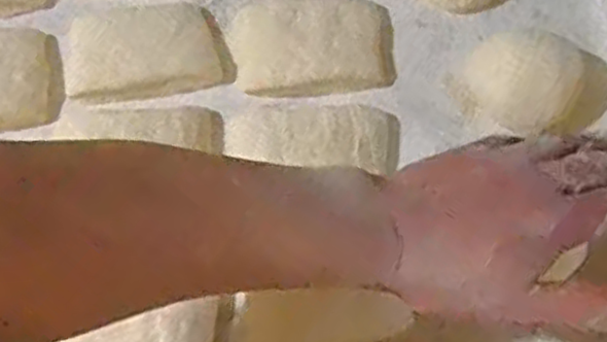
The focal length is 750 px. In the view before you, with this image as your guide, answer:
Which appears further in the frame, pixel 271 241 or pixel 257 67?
pixel 257 67

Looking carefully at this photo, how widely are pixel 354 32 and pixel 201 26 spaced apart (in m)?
0.10

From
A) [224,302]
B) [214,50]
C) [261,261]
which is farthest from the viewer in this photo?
[214,50]

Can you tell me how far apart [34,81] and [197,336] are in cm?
19.2

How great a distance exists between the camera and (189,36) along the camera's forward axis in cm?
50.4

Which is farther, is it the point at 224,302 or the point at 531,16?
the point at 531,16

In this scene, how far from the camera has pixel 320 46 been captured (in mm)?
478

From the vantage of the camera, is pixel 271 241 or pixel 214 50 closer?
pixel 271 241

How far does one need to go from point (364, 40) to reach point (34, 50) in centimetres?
21.9

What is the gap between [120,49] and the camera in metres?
0.49

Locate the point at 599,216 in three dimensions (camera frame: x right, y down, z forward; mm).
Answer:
(141, 21, 371)

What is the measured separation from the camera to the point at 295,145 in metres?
0.46

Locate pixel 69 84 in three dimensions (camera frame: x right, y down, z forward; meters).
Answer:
(-0.153, -0.056, 0.479)

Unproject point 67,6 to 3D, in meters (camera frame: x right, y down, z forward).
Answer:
(-0.162, -0.112, 0.499)

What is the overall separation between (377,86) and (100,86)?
18.2 cm

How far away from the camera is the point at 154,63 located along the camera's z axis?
1.617ft

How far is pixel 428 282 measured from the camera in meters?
0.36

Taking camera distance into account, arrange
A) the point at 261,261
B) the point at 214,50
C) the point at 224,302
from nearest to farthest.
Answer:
the point at 261,261 → the point at 224,302 → the point at 214,50

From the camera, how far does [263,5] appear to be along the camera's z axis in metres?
0.50

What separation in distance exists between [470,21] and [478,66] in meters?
0.04

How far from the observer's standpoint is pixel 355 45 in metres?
0.49

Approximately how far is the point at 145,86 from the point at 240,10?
0.08 m

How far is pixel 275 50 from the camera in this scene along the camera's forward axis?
0.48 meters
